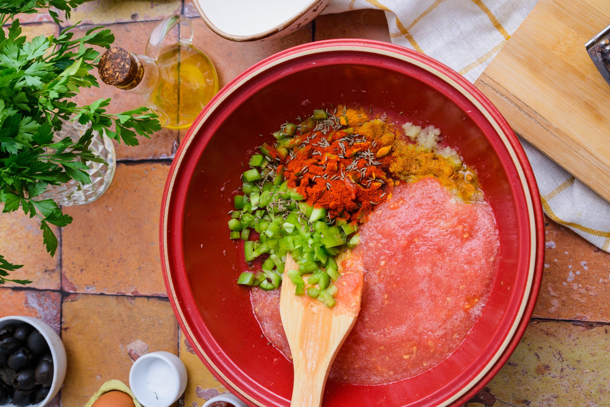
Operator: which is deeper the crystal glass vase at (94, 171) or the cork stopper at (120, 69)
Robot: The crystal glass vase is further away.
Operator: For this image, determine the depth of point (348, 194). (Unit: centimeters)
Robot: It's 40 centimeters away.
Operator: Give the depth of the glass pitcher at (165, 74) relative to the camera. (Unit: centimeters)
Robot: Approximately 45 centimeters.
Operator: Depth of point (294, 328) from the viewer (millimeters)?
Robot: Point (294, 328) sits about 406 millimeters away.
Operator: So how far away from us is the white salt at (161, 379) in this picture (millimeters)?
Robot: That's 469 millimeters.
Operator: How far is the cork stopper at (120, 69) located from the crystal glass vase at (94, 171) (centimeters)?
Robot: roughly 12 centimeters
